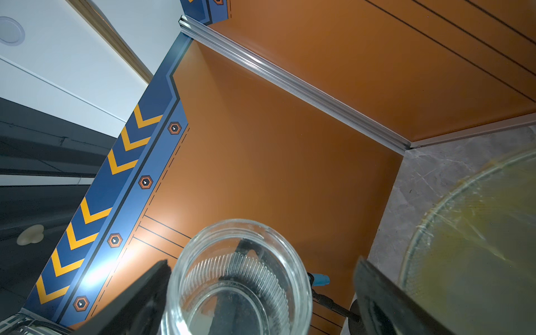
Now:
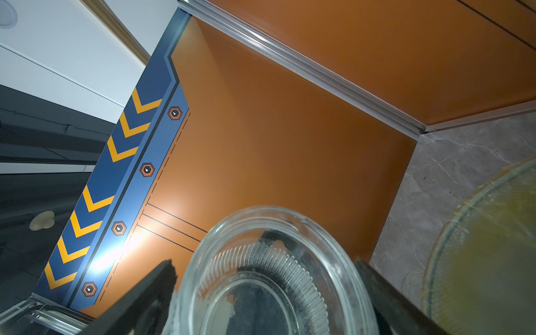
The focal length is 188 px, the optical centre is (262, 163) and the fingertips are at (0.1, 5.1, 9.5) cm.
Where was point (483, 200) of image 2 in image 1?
[444, 208]
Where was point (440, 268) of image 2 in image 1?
[412, 269]
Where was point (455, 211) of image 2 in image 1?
[422, 218]
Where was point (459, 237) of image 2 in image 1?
[426, 241]
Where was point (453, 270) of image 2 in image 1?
[423, 271]
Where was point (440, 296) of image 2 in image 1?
[412, 295]
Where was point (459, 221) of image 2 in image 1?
[426, 227]
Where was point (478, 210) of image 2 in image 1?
[440, 217]
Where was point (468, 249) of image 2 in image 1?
[435, 251]
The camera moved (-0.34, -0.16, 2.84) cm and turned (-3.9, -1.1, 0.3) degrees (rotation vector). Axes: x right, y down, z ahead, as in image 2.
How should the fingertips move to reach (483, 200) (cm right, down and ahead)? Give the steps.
Match in image 1: (444, 208)
Lens distortion: small
Corrected for the turn = (444, 208) rotated by (3.9, 1.1, -0.3) degrees = (449, 194)
Disparity in x = 449 - 483 = -34 px
Pixels from centre = 449 - 262 = 187 px
Depth = (focal length × move right - pixels from centre × move ahead) / disparity = (188 × (-0.34) - 187 × 2.84) / (-34) = (-63.92 - 531.08) / (-34) = -595 / (-34) = 17.5 cm
Right of the camera ≈ 20.7 cm
Down from the camera ≈ 3.2 cm
Offset = (right, down, depth) - fingertips = (20.7, 3.2, 17.5) - (0.1, 5.1, 9.5) = (20.6, -1.9, 8.0) cm
Between the fingers? no
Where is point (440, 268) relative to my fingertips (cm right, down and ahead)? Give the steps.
Match in image 1: (412, 269)
Lens distortion: small
Corrected for the turn = (412, 269) rotated by (3.9, 1.1, -0.3) degrees = (413, 253)
Disparity in x = 413 - 440 = -27 px
Pixels from centre = 413 - 262 = 151 px
Depth = (focal length × move right - pixels from centre × move ahead) / disparity = (188 × (-0.34) - 151 × 2.84) / (-27) = (-63.92 - 428.84) / (-27) = -492.76 / (-27) = 18.3 cm
Right of the camera ≈ 17.5 cm
Down from the camera ≈ 9.6 cm
Offset = (right, down, depth) - fingertips = (17.5, 9.6, 18.3) - (0.1, 5.1, 9.5) = (17.4, 4.5, 8.8) cm
Between the fingers? no
